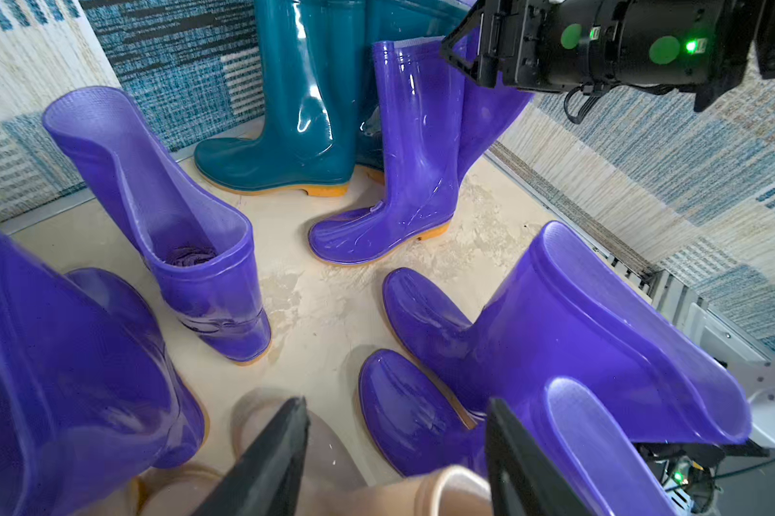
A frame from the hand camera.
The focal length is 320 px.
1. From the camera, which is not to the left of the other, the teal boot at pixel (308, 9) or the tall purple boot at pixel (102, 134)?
the teal boot
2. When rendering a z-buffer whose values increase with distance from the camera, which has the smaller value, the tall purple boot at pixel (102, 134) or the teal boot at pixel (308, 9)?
the tall purple boot
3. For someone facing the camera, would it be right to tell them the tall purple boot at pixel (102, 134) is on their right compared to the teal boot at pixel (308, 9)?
yes
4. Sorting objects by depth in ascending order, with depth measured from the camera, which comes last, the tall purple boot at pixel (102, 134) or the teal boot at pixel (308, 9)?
the teal boot
